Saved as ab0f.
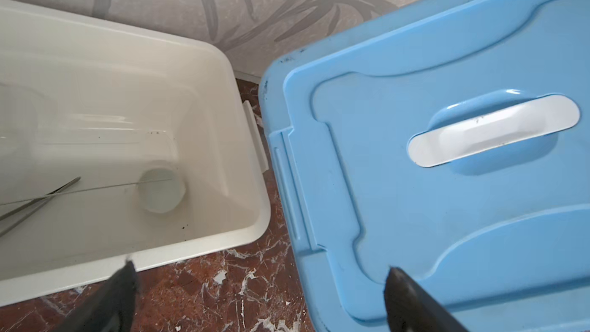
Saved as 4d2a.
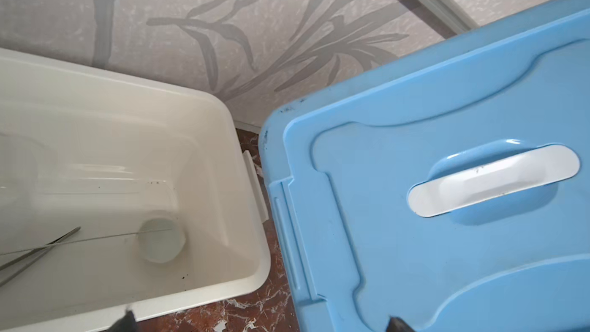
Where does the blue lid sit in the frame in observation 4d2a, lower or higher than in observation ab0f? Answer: Lower
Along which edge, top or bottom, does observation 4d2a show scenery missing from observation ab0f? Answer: Top
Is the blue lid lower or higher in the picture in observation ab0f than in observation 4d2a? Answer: Higher
